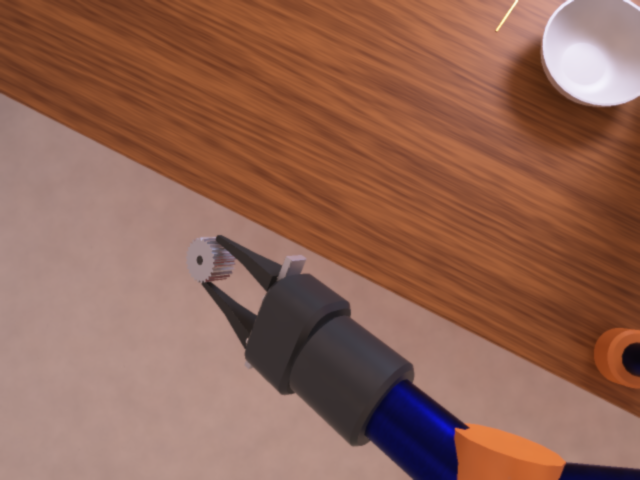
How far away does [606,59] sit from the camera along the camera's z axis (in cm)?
61.5

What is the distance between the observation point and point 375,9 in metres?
0.62

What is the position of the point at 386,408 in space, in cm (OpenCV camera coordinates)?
(3.6, 9.1, 24.4)

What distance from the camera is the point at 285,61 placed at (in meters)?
0.62

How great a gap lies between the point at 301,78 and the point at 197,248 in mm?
356

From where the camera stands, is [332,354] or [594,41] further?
[594,41]

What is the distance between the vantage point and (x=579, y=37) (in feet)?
2.03

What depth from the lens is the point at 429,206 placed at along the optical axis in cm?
59.5

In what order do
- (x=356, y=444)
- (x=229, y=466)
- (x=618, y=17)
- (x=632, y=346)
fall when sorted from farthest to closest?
(x=229, y=466) > (x=618, y=17) > (x=632, y=346) > (x=356, y=444)

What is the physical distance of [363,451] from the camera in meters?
1.18

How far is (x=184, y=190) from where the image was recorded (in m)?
1.25

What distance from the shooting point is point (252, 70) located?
61.4 centimetres

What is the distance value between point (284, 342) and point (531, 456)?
14.3cm

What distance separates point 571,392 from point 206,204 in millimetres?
1109

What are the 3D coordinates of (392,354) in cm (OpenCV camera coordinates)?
(4.2, 6.7, 26.2)

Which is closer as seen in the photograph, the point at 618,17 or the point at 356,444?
the point at 356,444

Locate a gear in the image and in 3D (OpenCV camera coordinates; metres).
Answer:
(209, 260), at (-0.084, 0.015, 0.340)

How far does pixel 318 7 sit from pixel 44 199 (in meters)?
1.01
